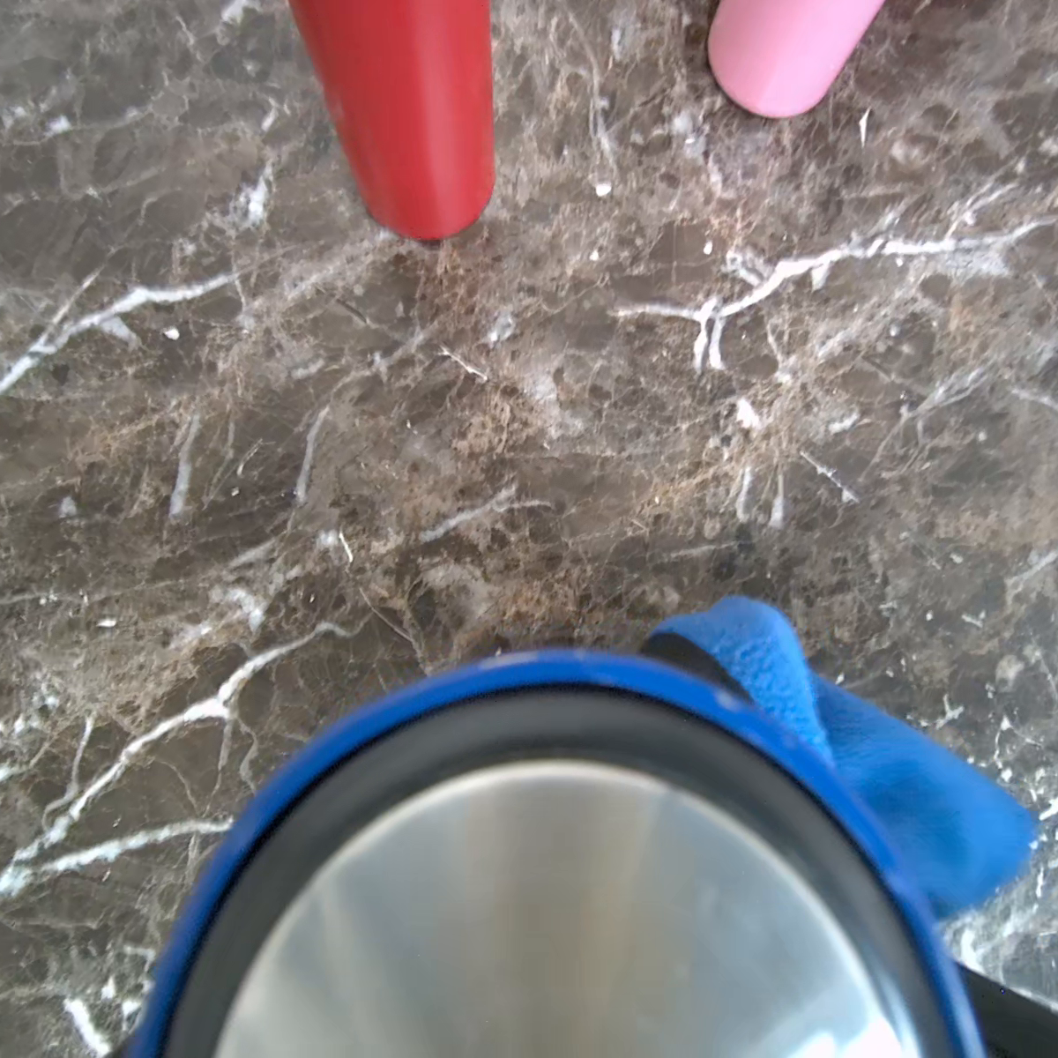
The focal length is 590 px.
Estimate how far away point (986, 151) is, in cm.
29.8
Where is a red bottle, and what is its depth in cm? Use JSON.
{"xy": [401, 56], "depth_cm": 18.5}
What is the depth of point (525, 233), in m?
0.28
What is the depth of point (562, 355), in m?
0.28
